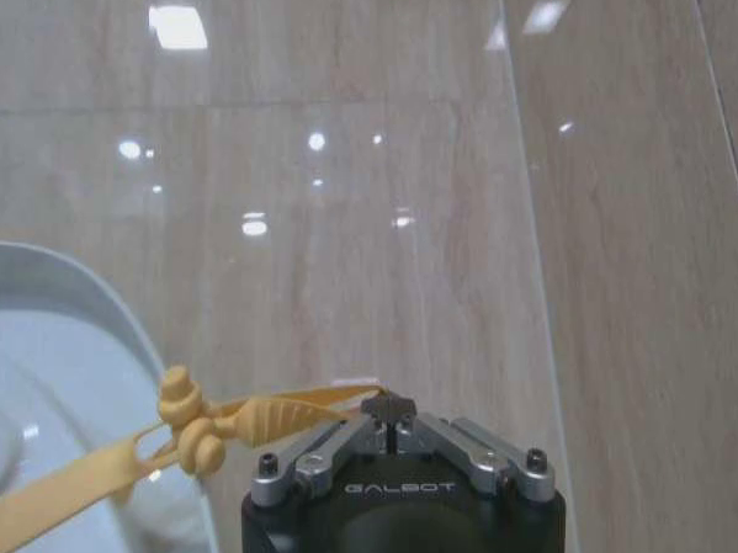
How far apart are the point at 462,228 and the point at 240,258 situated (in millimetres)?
363

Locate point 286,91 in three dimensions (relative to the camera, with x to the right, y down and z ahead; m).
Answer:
(-0.143, -0.239, 0.694)

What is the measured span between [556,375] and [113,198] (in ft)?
2.410

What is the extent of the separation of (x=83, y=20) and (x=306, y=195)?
456mm

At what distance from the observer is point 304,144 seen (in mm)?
679

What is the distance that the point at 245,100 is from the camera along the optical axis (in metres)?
0.684

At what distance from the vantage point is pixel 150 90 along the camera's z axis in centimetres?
67.6

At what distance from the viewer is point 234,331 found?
60.3 cm

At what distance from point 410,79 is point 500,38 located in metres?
0.190

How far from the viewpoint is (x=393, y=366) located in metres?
0.615

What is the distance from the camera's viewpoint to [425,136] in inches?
27.57

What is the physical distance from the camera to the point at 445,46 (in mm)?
740

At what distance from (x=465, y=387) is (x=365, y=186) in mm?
294

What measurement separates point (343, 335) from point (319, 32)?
16.39 inches

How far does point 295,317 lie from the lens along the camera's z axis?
616 mm

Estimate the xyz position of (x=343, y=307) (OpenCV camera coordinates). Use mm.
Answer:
(-41, 37, 626)

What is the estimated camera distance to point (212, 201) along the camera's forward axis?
0.642 m

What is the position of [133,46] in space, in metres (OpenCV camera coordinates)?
(-0.406, -0.298, 0.691)
